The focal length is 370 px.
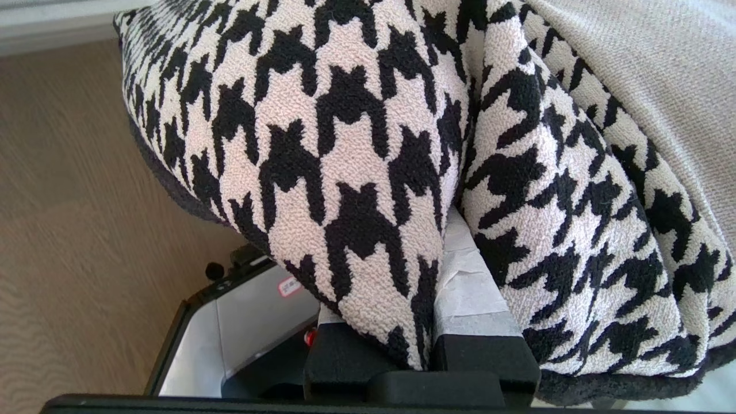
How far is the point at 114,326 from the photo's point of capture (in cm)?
61.1

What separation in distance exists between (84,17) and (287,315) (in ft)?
1.78

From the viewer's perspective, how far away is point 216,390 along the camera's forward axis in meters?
0.44

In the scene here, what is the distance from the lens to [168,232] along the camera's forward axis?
0.67 meters

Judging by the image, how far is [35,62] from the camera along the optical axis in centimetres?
52.6

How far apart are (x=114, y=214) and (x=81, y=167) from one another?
0.10 metres

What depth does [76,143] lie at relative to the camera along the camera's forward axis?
0.55 metres

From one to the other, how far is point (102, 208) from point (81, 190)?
0.05 m

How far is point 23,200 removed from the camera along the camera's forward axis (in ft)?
1.74

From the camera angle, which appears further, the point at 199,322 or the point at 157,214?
the point at 157,214

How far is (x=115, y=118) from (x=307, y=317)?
433mm

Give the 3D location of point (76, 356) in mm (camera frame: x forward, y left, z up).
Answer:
(579, 455, -222)

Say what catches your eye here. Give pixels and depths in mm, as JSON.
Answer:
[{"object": "wood-grain floor", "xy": [69, 200], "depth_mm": 572}]

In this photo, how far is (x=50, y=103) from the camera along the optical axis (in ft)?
1.75

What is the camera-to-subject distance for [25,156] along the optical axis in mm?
517

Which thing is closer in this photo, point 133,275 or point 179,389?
point 179,389

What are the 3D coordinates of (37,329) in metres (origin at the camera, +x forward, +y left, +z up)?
(0.557, 0.495, -0.173)
